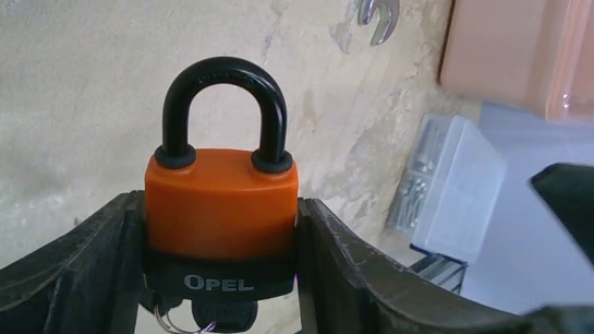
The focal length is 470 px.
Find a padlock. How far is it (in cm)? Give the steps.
Location: (218, 191)
Endpoints: (145, 176), (297, 183)
Apparent size = √((297 − 145)² + (183 − 176)²) = 152 px
Real size ≈ 4.0 cm
Distance = focal length × real size / apparent size = 470 × 4.0 / 152 = 12.4 cm
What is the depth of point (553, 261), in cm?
60.4
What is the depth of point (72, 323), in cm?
7.6
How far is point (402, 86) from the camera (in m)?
0.435
